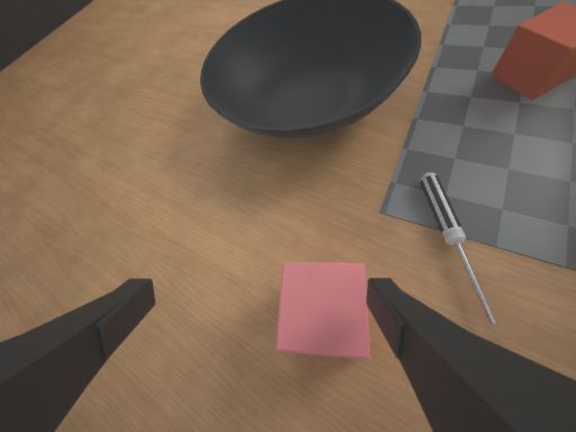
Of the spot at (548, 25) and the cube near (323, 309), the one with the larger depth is the spot at (548, 25).
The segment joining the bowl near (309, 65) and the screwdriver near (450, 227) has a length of 227 mm.
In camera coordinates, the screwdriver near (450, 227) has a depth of 163 mm.
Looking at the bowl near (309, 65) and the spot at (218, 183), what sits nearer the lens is the spot at (218, 183).
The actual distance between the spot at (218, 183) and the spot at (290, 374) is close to 166 mm.
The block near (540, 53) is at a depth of 187 mm.
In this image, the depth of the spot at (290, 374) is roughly 156 mm.
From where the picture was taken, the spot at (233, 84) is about 258 mm away.
